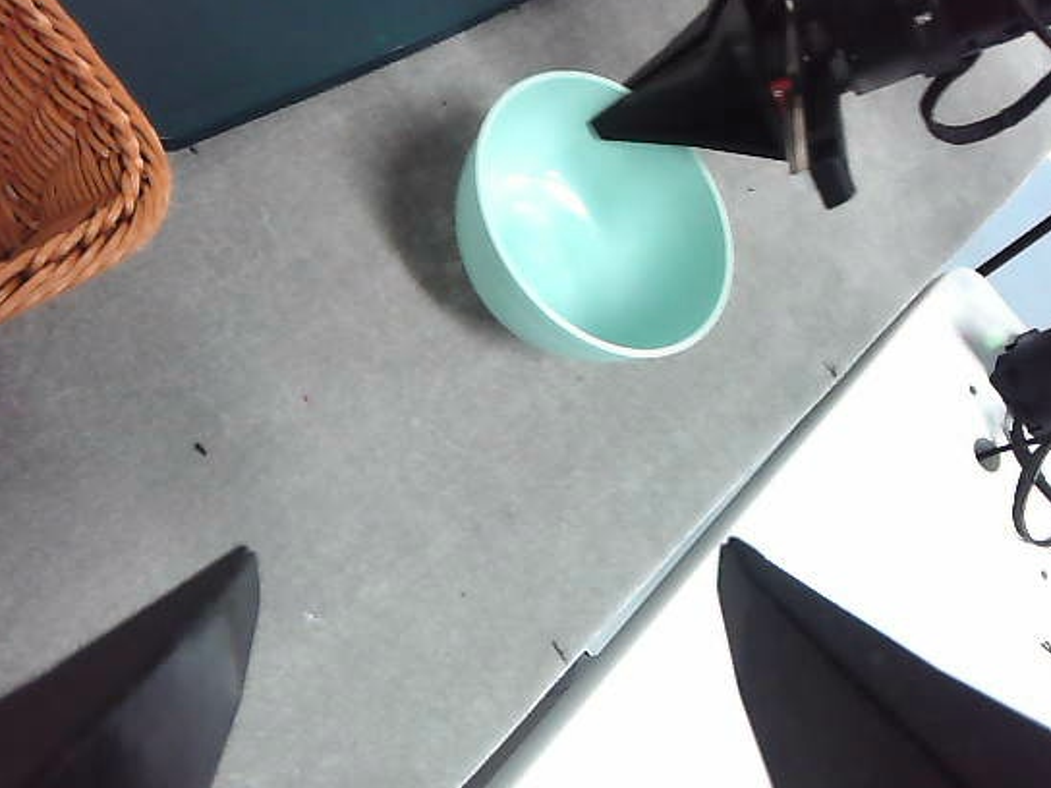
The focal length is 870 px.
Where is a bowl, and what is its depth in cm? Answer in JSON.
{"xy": [603, 248], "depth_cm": 40.3}
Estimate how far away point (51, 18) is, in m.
0.28
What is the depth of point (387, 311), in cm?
36.6
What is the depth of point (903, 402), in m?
0.48
